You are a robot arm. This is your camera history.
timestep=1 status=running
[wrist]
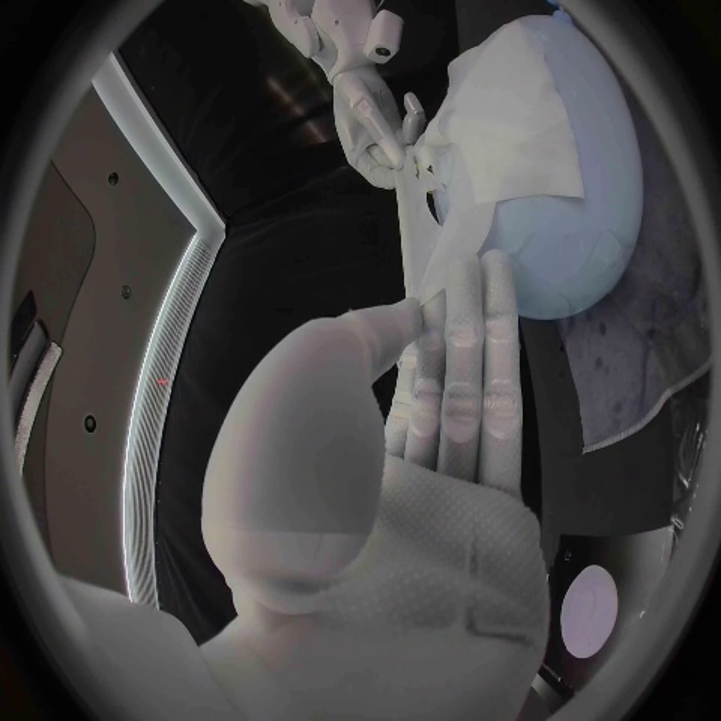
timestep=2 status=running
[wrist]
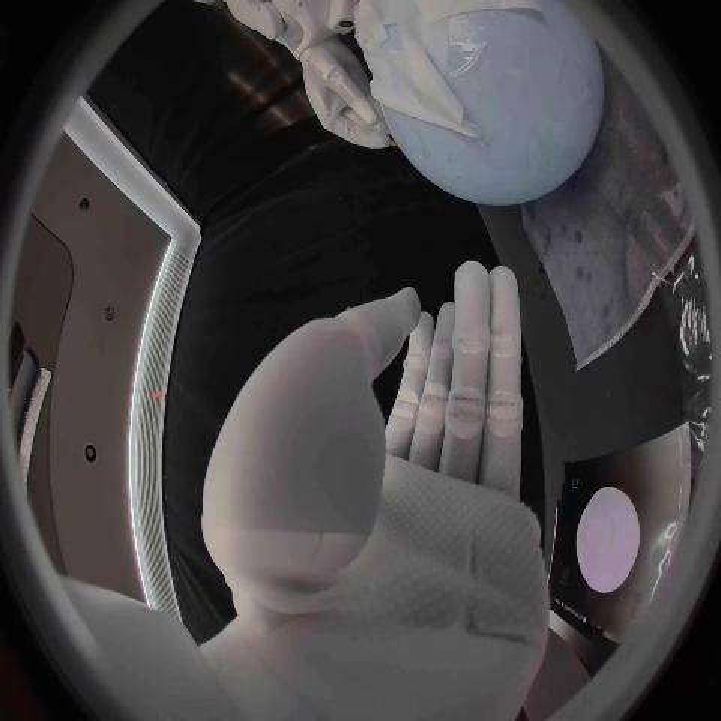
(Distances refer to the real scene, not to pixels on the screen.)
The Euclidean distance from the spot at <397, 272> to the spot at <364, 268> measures 0.12 m.
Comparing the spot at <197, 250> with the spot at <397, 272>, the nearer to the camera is the spot at <397, 272>.
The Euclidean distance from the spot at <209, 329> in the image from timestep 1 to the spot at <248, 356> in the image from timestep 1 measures 0.45 m.
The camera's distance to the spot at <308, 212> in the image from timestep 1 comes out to 1.01 m.
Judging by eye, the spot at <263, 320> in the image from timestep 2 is 0.82 m from the camera.
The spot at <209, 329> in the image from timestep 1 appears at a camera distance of 1.03 m.
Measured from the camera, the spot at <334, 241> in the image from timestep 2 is 0.79 m away.
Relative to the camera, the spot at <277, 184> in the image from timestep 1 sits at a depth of 1.04 m.
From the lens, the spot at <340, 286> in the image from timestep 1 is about 0.81 m away.
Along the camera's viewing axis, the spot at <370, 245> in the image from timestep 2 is 0.74 m out.
